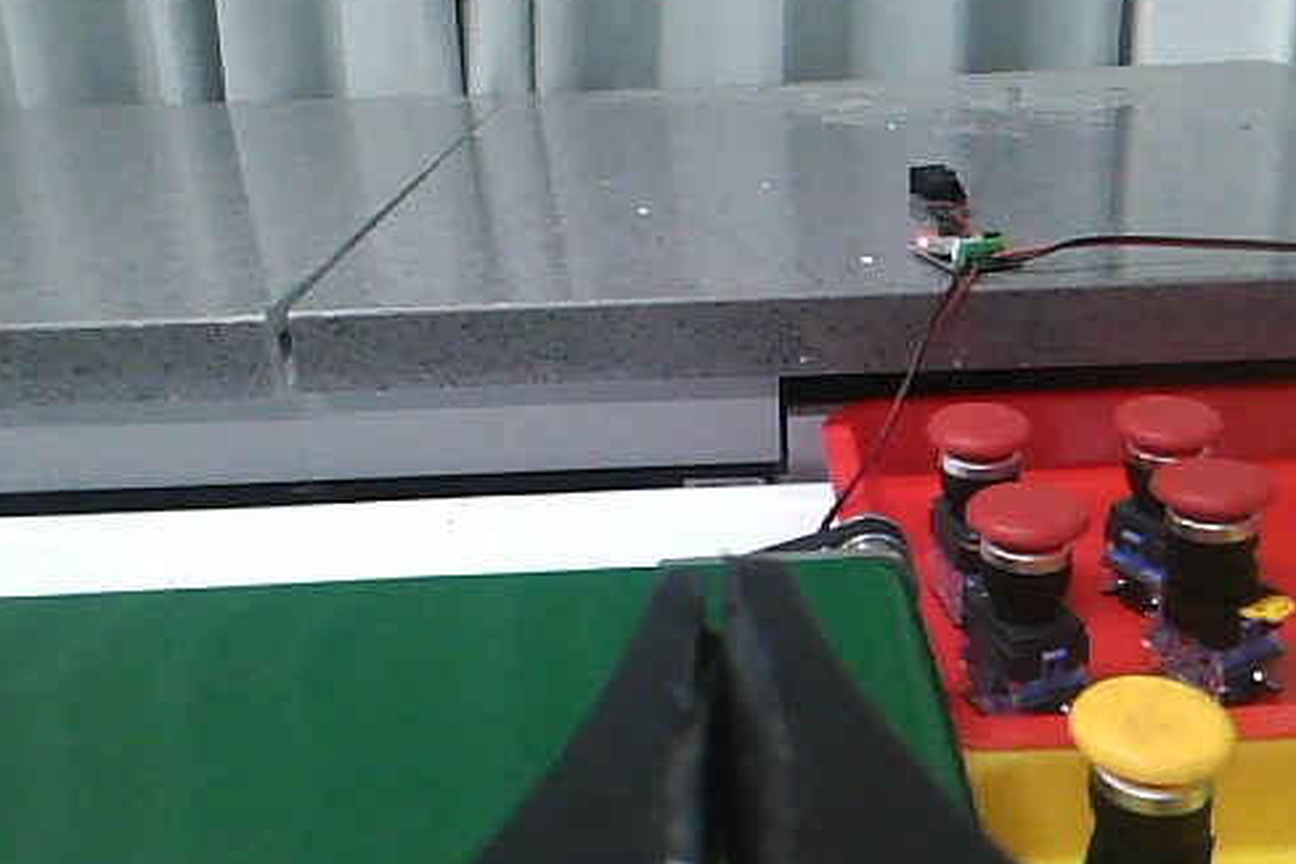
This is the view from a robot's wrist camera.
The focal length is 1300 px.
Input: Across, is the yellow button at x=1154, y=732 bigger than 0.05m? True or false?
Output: false
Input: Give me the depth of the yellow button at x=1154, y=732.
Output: It's roughly 0.309m from the lens.
